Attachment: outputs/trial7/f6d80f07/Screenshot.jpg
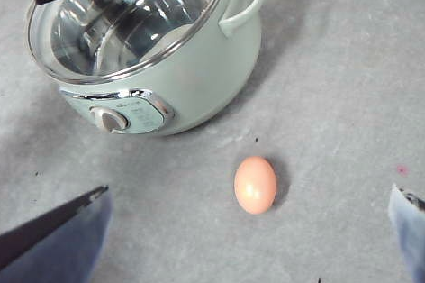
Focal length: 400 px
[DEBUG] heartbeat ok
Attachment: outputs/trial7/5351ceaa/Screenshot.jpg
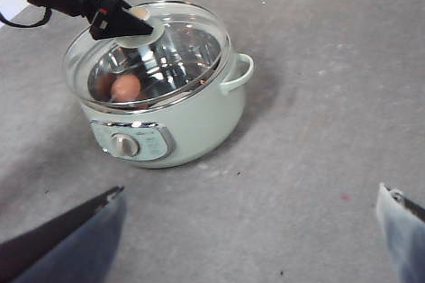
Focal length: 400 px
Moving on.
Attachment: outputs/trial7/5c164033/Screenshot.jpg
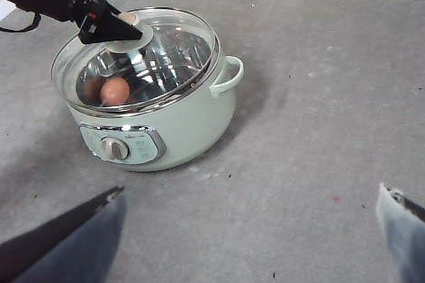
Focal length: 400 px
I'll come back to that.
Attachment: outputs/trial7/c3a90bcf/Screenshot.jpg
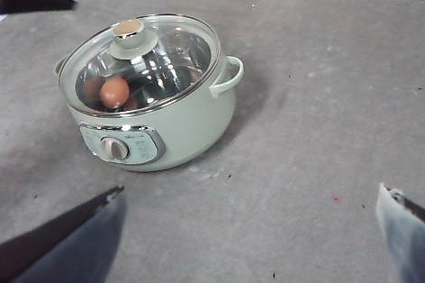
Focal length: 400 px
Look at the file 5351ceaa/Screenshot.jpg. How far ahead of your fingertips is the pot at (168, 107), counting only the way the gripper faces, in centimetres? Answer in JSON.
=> {"estimate_cm": 37.8}
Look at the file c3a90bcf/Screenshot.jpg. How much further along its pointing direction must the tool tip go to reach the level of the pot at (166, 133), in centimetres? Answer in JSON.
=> {"estimate_cm": 38.7}
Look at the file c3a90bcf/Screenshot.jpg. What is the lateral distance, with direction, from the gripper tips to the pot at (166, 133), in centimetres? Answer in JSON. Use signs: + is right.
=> {"right_cm": -12.5}
